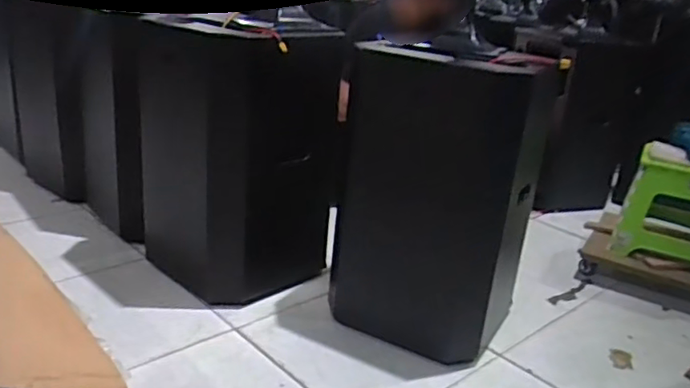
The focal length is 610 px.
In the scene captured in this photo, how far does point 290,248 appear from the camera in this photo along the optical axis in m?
1.360

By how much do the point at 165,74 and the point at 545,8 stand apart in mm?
1919

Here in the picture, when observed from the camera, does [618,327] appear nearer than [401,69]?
No

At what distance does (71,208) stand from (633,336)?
152.2 cm

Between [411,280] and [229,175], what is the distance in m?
0.413

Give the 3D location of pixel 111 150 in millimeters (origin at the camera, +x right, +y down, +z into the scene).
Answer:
(-580, -109, 1515)

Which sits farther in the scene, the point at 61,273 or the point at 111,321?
the point at 61,273

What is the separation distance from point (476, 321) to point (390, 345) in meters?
0.178

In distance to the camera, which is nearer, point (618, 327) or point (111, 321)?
point (111, 321)

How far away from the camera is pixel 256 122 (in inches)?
47.07

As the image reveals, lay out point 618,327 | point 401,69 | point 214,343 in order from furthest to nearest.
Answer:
point 618,327
point 214,343
point 401,69

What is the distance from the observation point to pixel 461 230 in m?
1.129

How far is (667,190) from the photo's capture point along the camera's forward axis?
1.480 metres

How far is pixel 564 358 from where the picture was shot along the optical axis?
1.242 metres

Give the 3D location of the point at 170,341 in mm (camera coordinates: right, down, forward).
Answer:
(-342, 290, 1193)

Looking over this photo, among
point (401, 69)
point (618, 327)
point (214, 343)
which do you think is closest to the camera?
point (401, 69)

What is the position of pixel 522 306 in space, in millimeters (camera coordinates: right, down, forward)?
(404, 256, 1386)

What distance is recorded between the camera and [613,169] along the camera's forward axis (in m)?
2.073

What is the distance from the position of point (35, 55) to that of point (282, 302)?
3.246 feet

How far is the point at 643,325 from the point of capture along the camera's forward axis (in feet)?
4.728

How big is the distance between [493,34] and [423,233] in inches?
52.66

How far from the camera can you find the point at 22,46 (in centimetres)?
169.9

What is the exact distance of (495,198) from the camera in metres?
1.095
